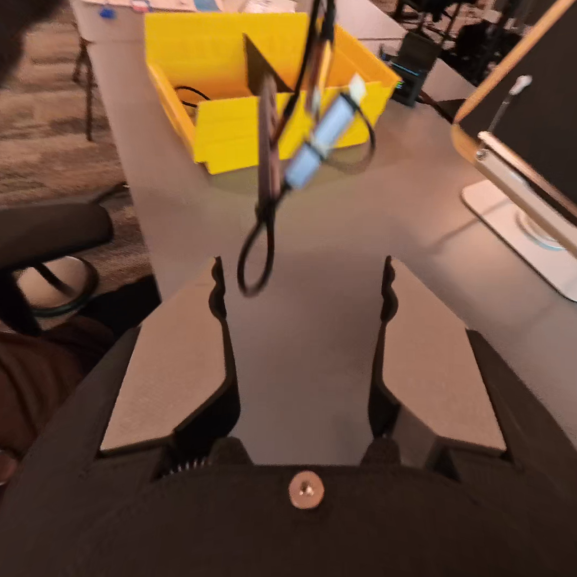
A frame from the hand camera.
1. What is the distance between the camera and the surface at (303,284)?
About 33.8 centimeters.
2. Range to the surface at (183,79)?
About 46.8 centimeters.
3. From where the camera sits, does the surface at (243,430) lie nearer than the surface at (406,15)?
Yep.
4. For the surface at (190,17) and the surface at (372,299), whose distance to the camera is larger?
The surface at (190,17), I'd say.
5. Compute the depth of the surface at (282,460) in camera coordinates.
Around 24.9 centimeters.
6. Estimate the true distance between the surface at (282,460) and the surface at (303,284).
17.3 centimeters
